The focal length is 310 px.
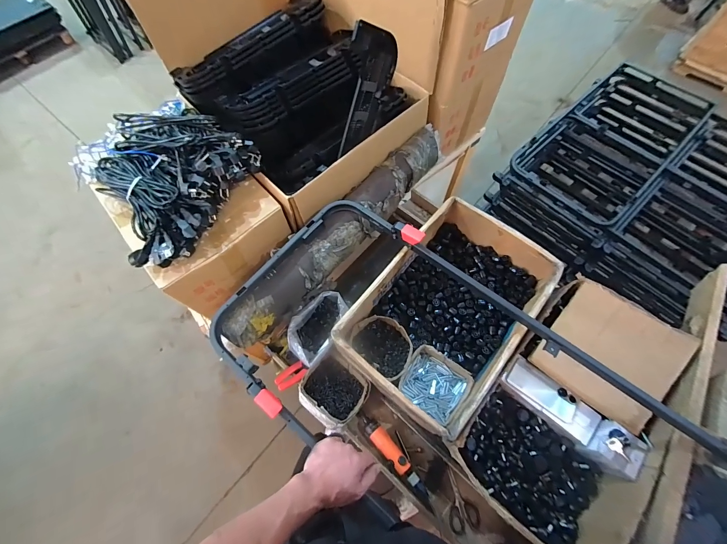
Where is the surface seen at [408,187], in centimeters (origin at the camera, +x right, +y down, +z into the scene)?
(13.7, -25.6, 92.3)

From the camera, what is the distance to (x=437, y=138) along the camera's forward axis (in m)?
0.972

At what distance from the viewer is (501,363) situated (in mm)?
686

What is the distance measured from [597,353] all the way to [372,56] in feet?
2.979

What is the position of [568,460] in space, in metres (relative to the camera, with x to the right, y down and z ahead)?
(0.471, 0.433, 0.701)

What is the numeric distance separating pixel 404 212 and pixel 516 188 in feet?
2.299

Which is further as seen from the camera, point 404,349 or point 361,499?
point 404,349

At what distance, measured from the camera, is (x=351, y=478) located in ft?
1.685

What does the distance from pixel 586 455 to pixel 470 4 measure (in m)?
1.043

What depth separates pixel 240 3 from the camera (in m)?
0.906

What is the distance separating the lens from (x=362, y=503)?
533 millimetres

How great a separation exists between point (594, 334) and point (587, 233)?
0.698 metres

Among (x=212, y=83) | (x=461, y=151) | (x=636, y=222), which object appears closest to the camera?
(x=212, y=83)

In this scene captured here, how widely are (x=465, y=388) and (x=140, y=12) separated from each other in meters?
1.227

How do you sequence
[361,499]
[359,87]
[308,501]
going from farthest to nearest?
[359,87], [361,499], [308,501]

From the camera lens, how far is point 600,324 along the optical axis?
756mm

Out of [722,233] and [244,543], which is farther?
[722,233]

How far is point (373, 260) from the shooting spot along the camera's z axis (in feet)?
3.182

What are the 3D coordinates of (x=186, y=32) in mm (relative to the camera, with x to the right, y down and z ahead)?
(-493, -670, 852)

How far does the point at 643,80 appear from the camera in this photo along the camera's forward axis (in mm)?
1644

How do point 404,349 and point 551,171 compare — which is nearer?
point 404,349

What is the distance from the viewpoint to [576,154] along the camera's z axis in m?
1.622

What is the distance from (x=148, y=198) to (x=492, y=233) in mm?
880
